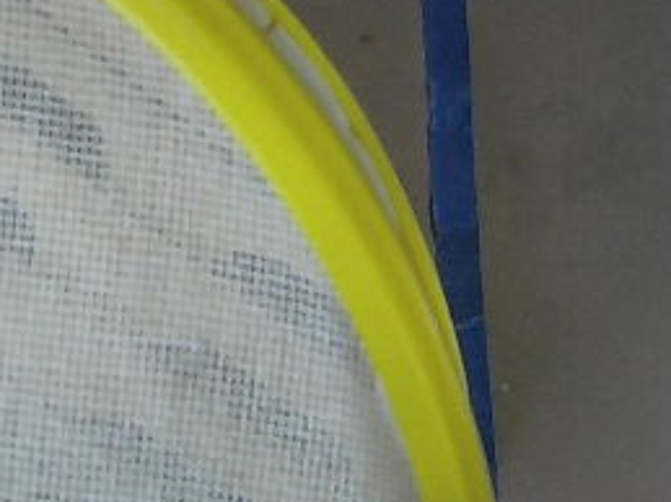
the surface at (195, 417) z-depth (inches):
6.9
range to the surface at (418, 474) (inches):
5.6
line length the surface at (195, 417) to the surface at (250, 109) (inches):
2.3
real distance the surface at (182, 322) to the surface at (490, 84) (inches):
4.7
